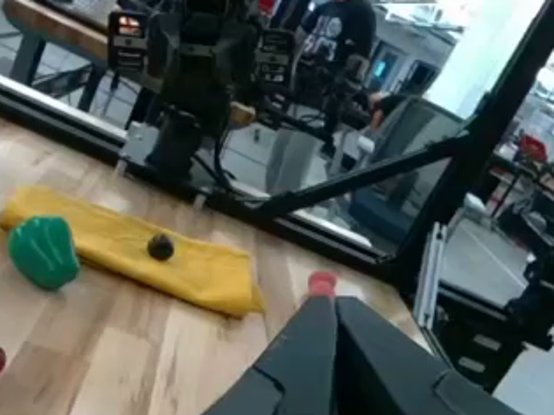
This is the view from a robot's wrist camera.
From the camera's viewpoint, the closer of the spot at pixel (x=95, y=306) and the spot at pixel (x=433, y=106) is the spot at pixel (x=95, y=306).
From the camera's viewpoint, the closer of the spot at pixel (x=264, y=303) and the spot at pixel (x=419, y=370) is the spot at pixel (x=419, y=370).
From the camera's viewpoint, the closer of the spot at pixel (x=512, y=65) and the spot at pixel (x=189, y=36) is the spot at pixel (x=189, y=36).
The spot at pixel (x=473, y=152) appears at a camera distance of 75.8 cm.
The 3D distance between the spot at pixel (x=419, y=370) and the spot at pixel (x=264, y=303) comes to 51.0 cm.
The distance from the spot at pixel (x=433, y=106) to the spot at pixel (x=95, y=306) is 296.3 cm.
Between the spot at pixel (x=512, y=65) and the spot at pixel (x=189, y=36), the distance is 41.0 cm.
